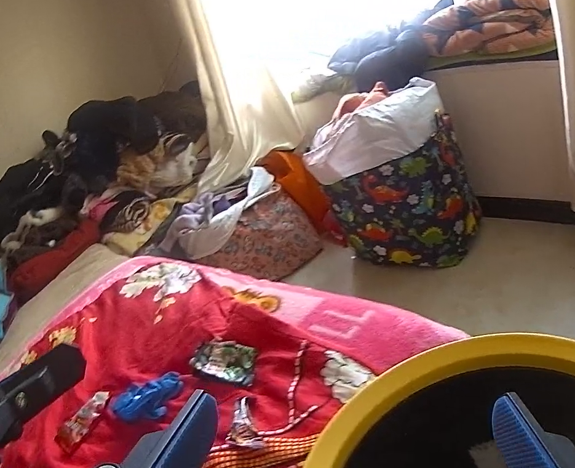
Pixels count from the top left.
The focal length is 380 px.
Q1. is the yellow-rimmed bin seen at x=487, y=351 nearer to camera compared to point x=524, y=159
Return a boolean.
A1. True

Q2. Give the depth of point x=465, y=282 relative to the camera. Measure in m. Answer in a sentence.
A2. It's about 1.136 m away.

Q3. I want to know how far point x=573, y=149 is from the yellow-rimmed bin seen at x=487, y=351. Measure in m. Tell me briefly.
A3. Straight line: 0.993 m.

